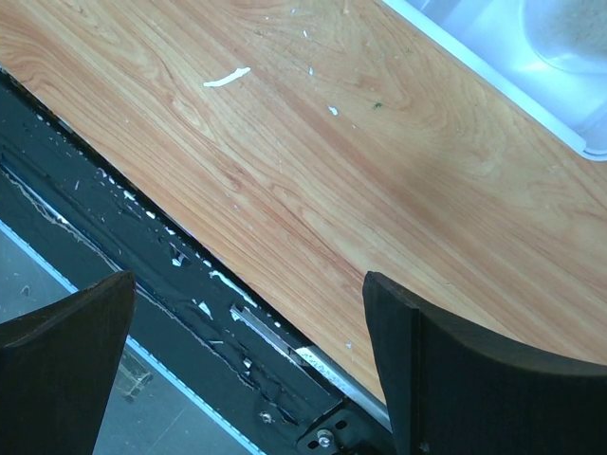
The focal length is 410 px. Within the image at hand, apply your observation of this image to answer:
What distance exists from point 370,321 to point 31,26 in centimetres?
31.7

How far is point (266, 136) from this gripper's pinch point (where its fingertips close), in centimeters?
13.7

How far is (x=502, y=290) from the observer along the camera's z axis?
25.5 cm

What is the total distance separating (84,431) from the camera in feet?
0.338

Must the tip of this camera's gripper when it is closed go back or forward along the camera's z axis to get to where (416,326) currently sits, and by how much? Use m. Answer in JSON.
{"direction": "back", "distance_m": 0.048}

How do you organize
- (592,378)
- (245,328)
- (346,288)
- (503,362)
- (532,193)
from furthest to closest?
1. (245,328)
2. (346,288)
3. (532,193)
4. (503,362)
5. (592,378)

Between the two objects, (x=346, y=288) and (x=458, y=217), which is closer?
(x=458, y=217)

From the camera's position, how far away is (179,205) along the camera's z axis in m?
0.296

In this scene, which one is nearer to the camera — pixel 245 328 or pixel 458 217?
pixel 458 217

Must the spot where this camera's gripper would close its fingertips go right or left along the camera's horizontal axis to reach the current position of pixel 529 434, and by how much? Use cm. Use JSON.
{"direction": "right", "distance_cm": 5.3}

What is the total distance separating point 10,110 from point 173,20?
171 millimetres

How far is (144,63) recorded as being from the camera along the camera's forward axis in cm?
26.6

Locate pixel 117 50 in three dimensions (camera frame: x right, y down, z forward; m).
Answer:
(-0.129, -0.122, 0.268)

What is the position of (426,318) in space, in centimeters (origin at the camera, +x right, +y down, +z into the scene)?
(2.9, 2.1, 9.9)

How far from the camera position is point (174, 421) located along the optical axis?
37.5 cm

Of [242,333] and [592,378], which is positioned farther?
[242,333]

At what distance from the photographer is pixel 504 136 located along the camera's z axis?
0.746 ft

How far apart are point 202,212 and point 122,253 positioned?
0.090m

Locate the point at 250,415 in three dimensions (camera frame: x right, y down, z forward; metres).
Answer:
(-0.045, 0.160, 0.344)

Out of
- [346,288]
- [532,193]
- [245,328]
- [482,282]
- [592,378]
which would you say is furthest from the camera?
[245,328]

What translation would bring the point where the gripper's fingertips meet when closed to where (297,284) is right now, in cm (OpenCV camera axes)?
(1.6, 2.2, 14.4)

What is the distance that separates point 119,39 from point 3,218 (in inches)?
8.24

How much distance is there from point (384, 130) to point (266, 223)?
98mm

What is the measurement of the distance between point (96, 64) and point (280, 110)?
5.56 inches

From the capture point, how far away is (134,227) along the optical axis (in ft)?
1.033

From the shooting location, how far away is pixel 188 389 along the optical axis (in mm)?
356

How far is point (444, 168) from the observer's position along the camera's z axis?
0.788 ft
